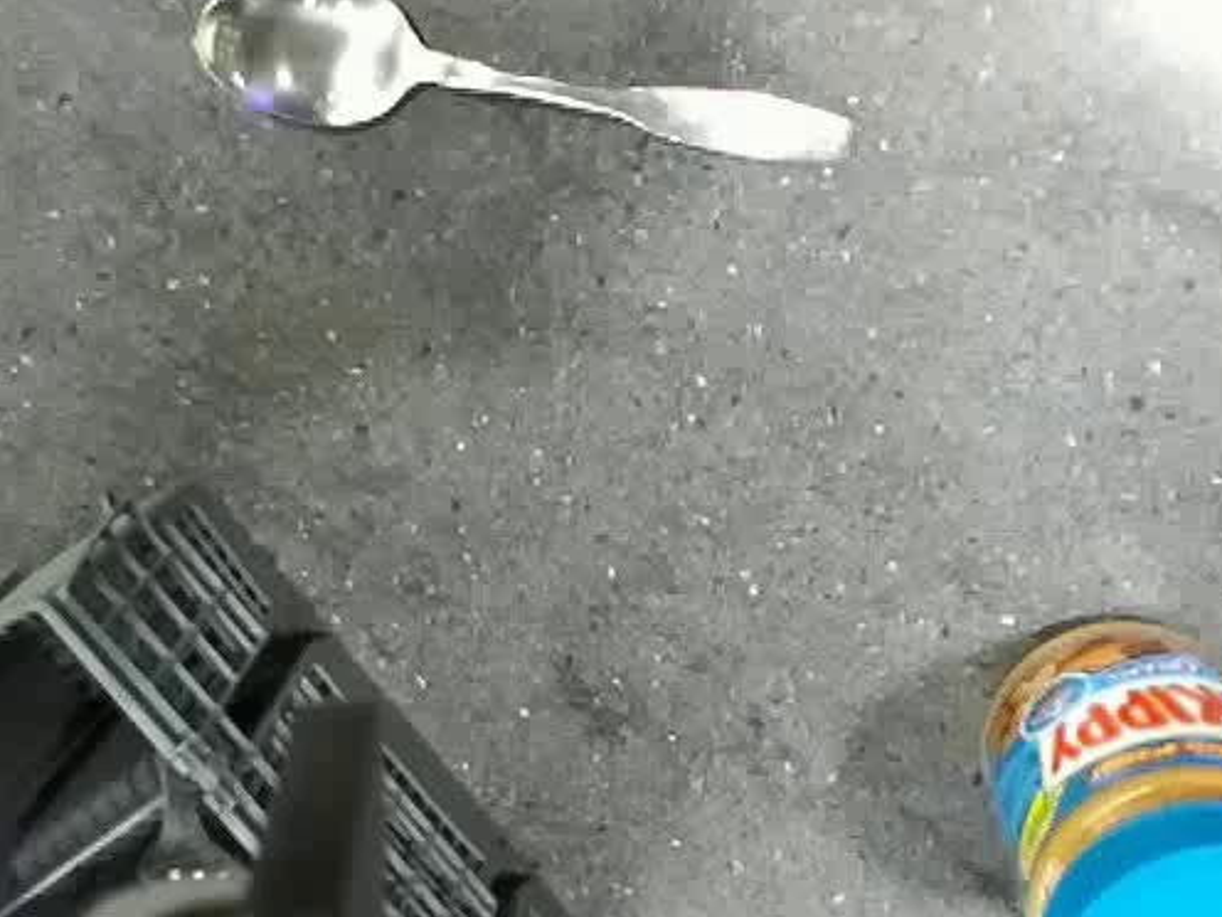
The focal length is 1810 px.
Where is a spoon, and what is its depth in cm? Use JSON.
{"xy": [306, 43], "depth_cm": 47.7}
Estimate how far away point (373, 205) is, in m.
0.50
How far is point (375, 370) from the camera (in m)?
0.52
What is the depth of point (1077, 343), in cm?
48.8
